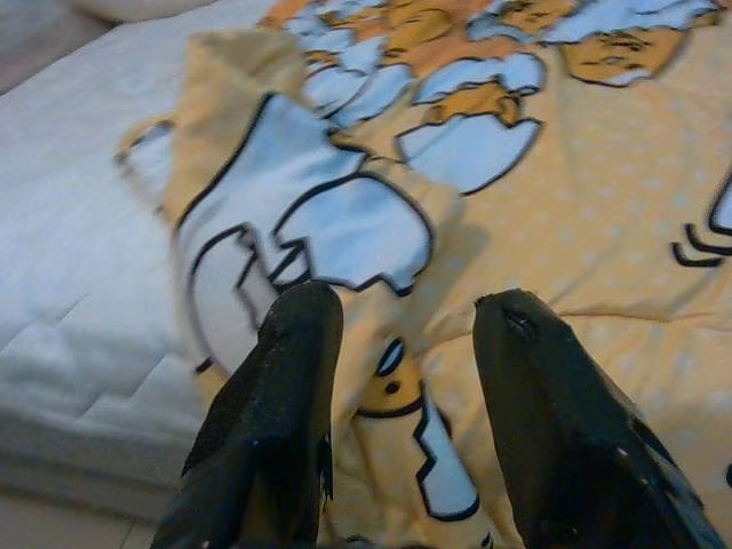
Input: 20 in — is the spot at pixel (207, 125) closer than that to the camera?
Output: yes
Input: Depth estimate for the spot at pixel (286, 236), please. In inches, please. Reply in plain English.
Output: The camera is 12.9 in from the spot at pixel (286, 236).
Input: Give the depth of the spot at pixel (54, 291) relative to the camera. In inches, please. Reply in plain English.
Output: About 19.1 in from the camera.
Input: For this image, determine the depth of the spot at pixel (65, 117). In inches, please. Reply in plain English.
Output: Estimated at 34.2 in.
